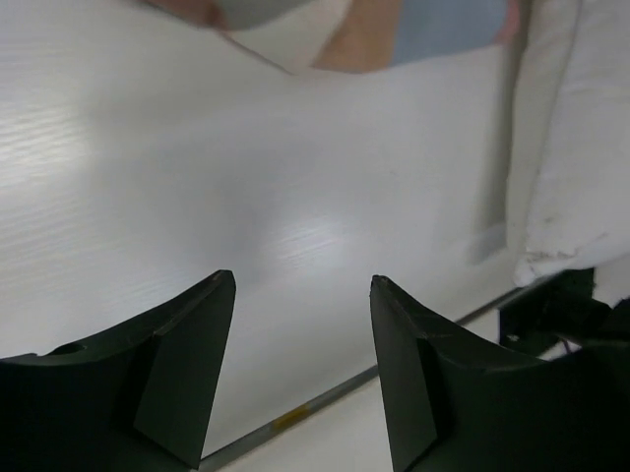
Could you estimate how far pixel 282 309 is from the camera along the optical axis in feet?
1.108

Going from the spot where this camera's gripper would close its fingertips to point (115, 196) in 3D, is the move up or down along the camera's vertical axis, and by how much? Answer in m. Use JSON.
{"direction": "up", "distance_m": 0.046}

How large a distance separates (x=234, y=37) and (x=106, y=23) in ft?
0.250

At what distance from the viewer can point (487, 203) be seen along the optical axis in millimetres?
428

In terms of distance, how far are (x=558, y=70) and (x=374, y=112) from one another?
0.516 ft

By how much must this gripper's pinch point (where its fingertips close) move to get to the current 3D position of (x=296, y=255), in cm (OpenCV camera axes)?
(-1.0, -0.3, 18.2)

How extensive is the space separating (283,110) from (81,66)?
13.4cm

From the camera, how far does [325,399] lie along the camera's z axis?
38.6 cm

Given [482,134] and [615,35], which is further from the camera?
[482,134]

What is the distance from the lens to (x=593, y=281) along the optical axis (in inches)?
22.07

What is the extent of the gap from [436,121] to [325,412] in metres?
0.304

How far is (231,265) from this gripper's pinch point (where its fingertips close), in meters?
0.168

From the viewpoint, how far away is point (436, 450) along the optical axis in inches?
2.86

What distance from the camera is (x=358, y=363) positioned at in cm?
39.6

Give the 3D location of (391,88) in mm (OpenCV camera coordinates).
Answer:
(66, -131, 335)

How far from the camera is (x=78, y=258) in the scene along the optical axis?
0.254 metres

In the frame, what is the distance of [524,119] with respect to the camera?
361mm

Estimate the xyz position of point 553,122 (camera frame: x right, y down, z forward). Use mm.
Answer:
(204, -100, 328)

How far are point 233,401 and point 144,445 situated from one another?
11.14 inches

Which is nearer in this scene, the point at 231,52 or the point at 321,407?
the point at 231,52

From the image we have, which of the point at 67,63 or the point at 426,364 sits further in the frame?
the point at 67,63

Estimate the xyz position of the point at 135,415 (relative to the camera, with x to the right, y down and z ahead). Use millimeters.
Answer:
(-33, 32, 71)

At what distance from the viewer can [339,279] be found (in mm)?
359

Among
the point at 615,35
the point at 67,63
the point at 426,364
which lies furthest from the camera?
the point at 615,35

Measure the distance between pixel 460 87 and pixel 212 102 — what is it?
240 mm

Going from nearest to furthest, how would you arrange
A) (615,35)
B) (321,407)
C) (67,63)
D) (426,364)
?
(426,364) < (67,63) < (615,35) < (321,407)

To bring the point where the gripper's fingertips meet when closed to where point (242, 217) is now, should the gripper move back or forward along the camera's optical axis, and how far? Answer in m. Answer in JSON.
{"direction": "forward", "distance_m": 0.151}
